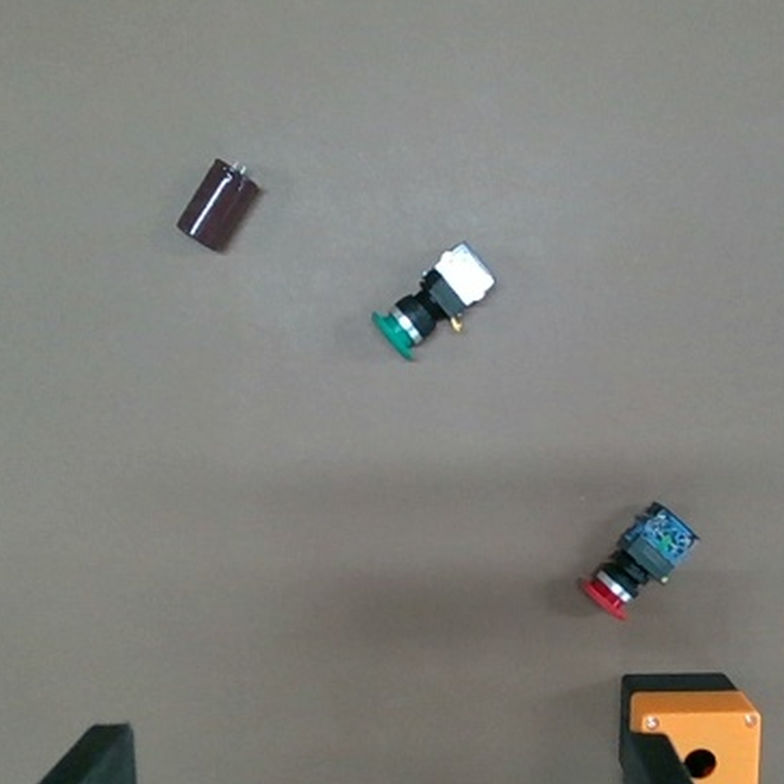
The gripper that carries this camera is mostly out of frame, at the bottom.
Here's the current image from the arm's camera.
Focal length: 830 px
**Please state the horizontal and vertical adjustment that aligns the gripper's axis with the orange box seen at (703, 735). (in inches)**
7.2 inches to the right; 6.7 inches down

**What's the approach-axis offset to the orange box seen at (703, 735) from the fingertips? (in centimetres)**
Approx. 35.1 centimetres

